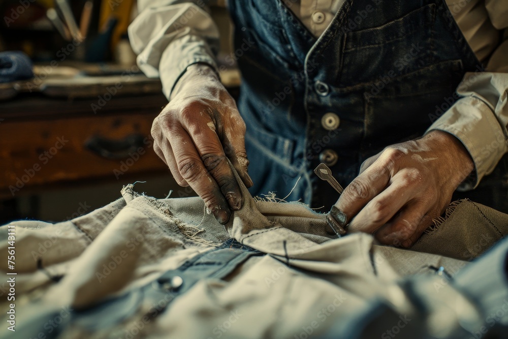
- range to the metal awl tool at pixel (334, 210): 58.0 centimeters
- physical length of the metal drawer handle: 10.0 centimeters
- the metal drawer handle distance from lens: 103.5 centimeters
